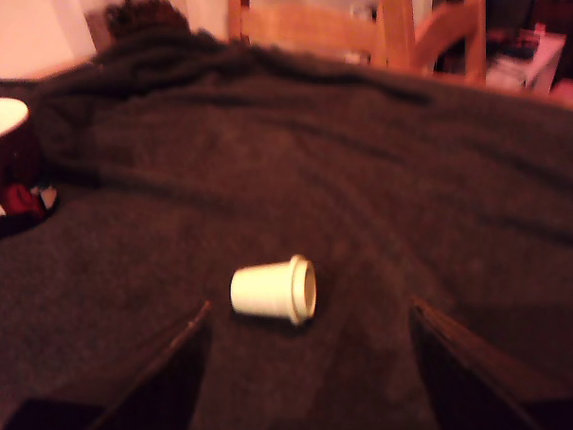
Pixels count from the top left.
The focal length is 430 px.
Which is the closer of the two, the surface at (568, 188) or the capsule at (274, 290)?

The capsule at (274, 290)

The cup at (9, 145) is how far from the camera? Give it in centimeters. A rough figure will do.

29cm

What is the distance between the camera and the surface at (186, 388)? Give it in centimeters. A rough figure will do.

11cm

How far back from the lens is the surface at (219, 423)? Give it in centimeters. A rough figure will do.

20cm

